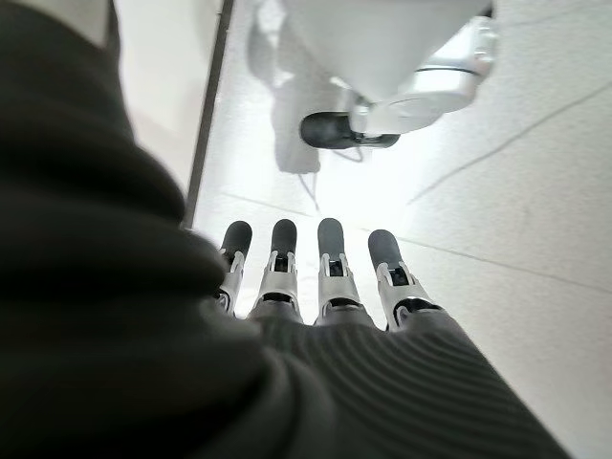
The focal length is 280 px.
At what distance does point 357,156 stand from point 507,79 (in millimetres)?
268

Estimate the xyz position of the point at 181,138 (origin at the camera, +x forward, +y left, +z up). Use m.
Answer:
(0.472, 0.166, 0.155)

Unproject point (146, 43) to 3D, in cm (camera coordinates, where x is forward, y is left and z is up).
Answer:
(34.3, 16.3, 22.8)

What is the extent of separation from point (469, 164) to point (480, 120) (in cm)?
7.7

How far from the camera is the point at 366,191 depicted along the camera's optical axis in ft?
1.782

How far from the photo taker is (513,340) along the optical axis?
524 millimetres

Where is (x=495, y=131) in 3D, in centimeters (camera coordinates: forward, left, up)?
(48.5, -36.7, 17.2)

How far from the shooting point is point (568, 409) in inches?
20.31

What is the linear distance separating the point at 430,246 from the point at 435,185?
11.2 centimetres

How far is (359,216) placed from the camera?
554 millimetres

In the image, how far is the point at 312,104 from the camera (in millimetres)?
534

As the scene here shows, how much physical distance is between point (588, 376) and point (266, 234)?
0.657 meters

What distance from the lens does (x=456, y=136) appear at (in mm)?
499

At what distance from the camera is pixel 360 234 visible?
55.9 cm

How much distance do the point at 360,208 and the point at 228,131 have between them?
11.98 inches

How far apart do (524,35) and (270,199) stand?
0.509m

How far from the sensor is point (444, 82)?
0.680 feet

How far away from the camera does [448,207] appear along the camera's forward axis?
519 millimetres
